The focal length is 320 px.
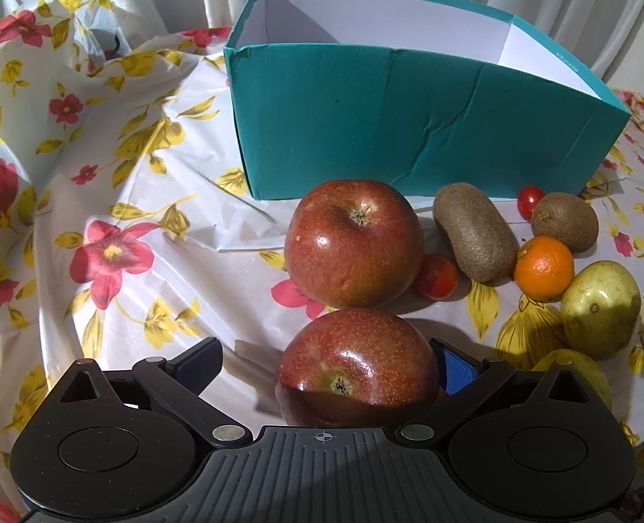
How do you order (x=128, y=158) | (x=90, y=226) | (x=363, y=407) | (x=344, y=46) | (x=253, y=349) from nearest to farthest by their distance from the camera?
1. (x=363, y=407)
2. (x=344, y=46)
3. (x=253, y=349)
4. (x=90, y=226)
5. (x=128, y=158)

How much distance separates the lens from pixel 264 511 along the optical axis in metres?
0.039

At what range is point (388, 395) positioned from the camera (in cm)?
9.9

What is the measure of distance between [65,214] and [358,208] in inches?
9.46

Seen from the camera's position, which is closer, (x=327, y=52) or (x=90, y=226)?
(x=327, y=52)

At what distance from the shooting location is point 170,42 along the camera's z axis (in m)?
0.321

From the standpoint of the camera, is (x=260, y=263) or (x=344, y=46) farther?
(x=260, y=263)

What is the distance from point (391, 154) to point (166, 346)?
0.562 ft

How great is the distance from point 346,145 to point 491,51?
0.949 feet

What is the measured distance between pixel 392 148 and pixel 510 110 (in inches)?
3.09

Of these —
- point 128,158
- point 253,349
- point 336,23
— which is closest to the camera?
point 253,349

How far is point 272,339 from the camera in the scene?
0.539ft

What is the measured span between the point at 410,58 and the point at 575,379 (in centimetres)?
14.8

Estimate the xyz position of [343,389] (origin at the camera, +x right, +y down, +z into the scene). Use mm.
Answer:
(8, 44, 105)

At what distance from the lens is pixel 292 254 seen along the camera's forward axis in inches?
5.71

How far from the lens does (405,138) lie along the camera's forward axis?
6.73 inches

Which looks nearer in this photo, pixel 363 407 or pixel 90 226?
pixel 363 407

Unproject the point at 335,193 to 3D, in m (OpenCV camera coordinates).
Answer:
(0.006, -0.031, 0.145)

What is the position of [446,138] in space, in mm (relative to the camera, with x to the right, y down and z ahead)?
(74, -73, 171)

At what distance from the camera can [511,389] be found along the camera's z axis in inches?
3.09

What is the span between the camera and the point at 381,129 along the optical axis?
165 mm

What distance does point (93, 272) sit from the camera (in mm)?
181

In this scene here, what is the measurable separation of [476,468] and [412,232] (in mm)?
110
